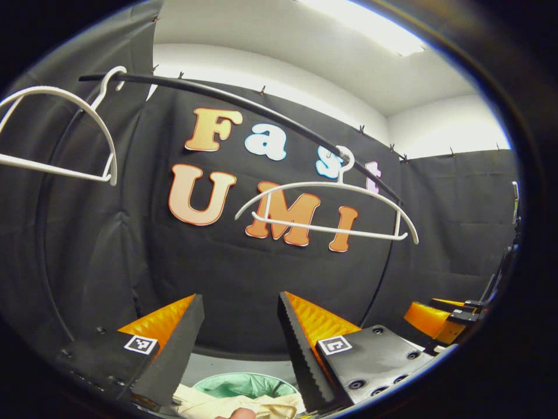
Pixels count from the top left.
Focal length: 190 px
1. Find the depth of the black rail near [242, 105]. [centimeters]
Approx. 23.5 centimeters
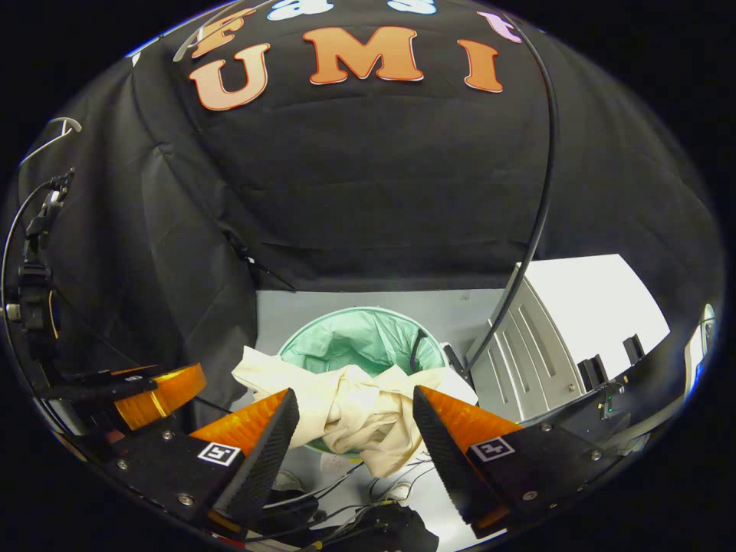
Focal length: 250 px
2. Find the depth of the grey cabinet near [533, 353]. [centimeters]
Approx. 47.2 centimeters
